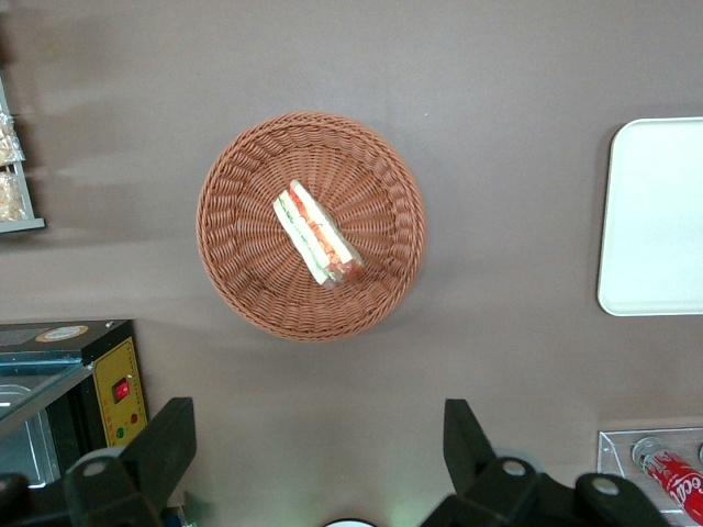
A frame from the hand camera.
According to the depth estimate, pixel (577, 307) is 60.7 centimeters from the camera.
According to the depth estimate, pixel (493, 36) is 53.6 centimeters from the camera.
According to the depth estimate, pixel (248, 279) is 60.0 centimeters from the camera.
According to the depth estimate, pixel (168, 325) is 63.4 centimeters from the camera.
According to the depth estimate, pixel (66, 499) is 9.6 centimeters from the camera.
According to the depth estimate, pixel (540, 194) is 57.6 centimeters from the camera.
